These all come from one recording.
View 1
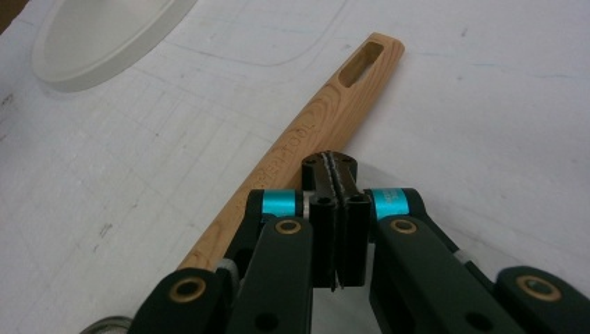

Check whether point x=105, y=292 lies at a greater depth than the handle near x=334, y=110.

yes

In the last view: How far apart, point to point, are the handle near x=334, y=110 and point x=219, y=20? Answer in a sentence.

The distance from the handle near x=334, y=110 to point x=219, y=20 is 0.128 meters.

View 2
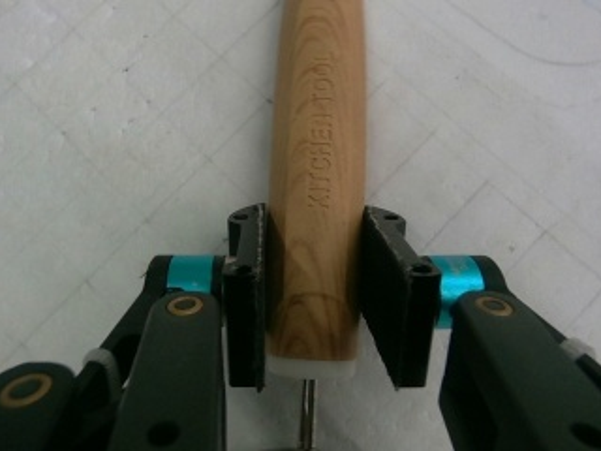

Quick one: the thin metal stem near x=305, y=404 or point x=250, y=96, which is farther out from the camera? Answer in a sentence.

From the camera's viewpoint, the farther of point x=250, y=96 and the thin metal stem near x=305, y=404 is point x=250, y=96.

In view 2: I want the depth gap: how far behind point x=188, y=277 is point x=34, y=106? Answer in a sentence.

The depth of point x=34, y=106 exceeds that of point x=188, y=277 by 0.040 meters.

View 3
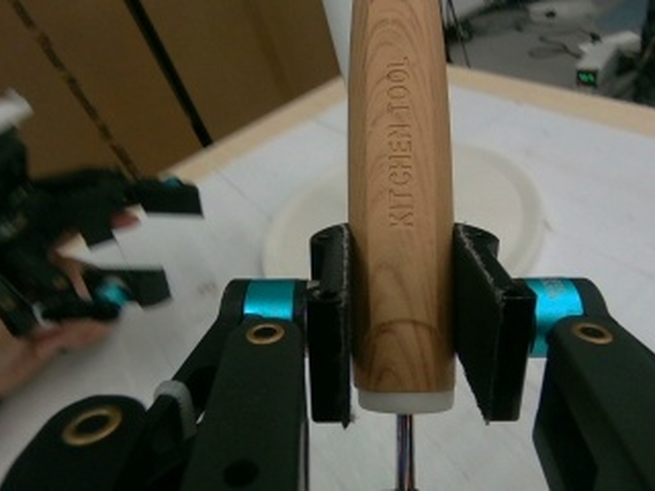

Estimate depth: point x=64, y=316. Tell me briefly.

The image puts point x=64, y=316 at a depth of 0.228 meters.

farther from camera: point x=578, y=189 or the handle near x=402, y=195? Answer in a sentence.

Of point x=578, y=189 and the handle near x=402, y=195, the one with the larger depth is point x=578, y=189.

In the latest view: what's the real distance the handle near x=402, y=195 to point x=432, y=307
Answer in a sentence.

As the crow flies, the handle near x=402, y=195 to point x=432, y=307 is 0.022 meters.

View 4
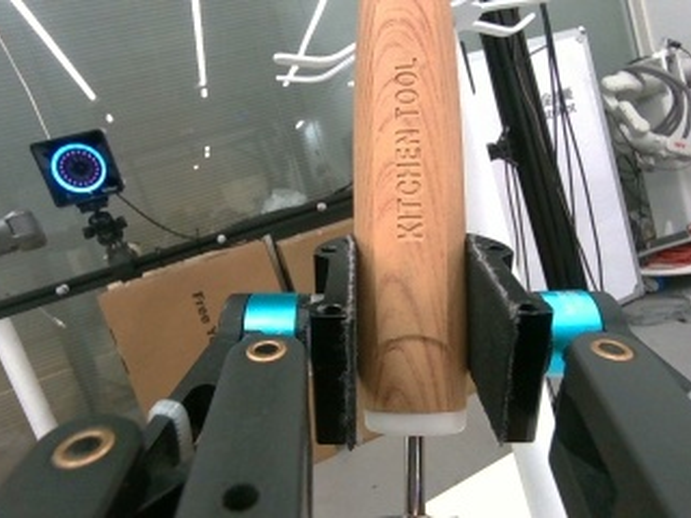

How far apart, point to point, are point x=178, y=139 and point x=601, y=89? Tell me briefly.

The distance of point x=178, y=139 from point x=601, y=89 is about 2.167 meters.

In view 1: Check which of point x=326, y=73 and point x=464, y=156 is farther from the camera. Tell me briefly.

For point x=326, y=73 versus point x=464, y=156, the deeper object is point x=326, y=73.

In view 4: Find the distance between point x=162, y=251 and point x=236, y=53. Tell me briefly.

The Euclidean distance from point x=162, y=251 to point x=236, y=53 measures 1.596 meters.

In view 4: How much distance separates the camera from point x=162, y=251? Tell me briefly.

Point x=162, y=251 has a depth from the camera of 1.057 meters.

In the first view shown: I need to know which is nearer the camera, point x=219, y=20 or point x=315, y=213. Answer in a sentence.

Weighing point x=219, y=20 against point x=315, y=213 for camera distance, the nearer is point x=315, y=213.

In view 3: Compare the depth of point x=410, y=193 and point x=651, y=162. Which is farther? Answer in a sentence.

Between point x=410, y=193 and point x=651, y=162, the one lying at greater depth is point x=651, y=162.

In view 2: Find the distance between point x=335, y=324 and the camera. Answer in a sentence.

From where the picture was taken, point x=335, y=324 is about 0.084 meters away.

